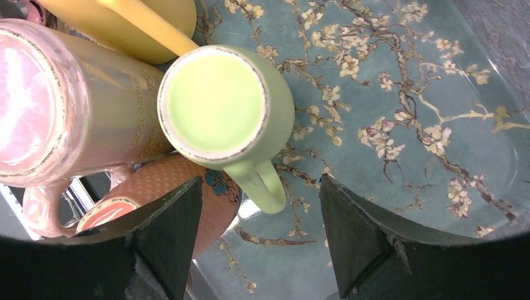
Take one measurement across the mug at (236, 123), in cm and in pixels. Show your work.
Real size ≈ 6.5 cm
Opposite edges: (206, 167), (275, 68)
Apparent size = √((275 − 206)² + (167 − 68)²) = 121 px
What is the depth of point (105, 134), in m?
0.146
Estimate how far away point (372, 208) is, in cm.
9.7
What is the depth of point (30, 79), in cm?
12.7
